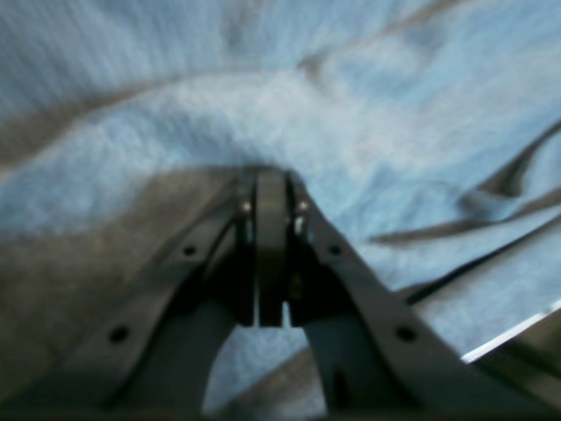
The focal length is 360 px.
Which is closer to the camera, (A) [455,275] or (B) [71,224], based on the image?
(B) [71,224]

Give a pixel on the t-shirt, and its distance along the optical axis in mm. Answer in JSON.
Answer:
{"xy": [301, 92], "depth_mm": 145}

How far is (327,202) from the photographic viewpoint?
15.2 centimetres

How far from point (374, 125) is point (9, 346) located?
161 mm

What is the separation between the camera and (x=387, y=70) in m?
0.157

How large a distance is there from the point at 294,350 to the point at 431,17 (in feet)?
0.518

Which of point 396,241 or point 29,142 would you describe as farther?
point 396,241

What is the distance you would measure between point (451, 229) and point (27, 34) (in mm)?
188

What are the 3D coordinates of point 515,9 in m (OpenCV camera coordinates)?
(0.111, -0.095, 0.175)

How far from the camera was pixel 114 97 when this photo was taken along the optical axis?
117 mm

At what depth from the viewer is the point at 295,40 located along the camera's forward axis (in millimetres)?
144

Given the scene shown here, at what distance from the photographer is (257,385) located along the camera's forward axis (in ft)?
0.499

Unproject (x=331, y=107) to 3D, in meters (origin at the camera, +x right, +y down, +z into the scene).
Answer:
(0.021, -0.042, 0.150)

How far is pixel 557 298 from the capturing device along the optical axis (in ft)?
0.640

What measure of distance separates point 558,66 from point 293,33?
147 mm

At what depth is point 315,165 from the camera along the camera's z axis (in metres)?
0.146

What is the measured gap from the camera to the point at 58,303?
0.122 m

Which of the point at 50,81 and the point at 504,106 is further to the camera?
the point at 504,106
